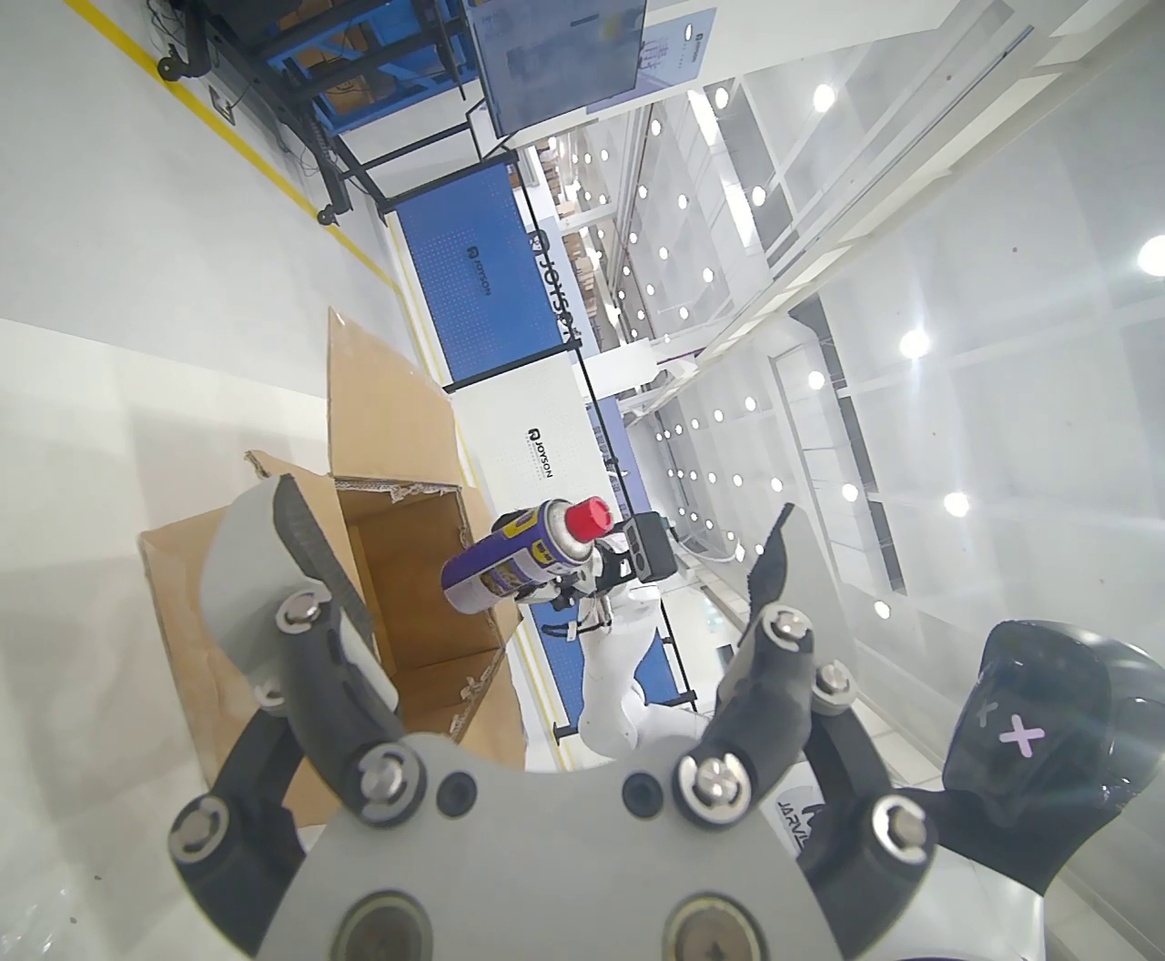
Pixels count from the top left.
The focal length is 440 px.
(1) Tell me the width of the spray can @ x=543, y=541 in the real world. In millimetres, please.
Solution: 60 mm
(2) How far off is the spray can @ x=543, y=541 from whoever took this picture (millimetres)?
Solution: 364 mm
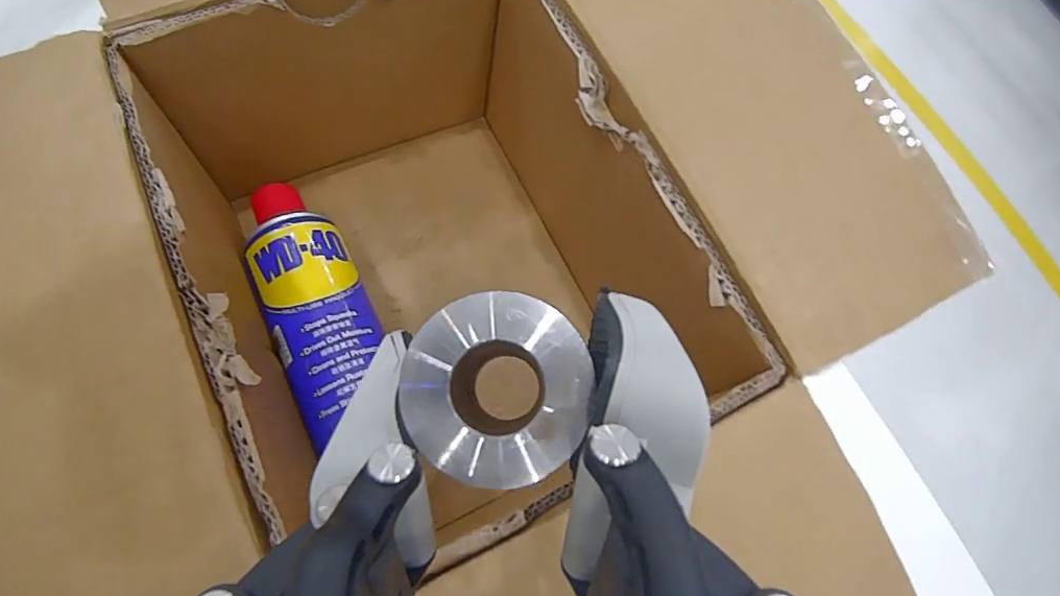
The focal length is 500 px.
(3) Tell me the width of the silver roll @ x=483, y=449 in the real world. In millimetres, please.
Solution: 40 mm
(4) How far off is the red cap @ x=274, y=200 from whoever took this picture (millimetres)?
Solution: 332 mm
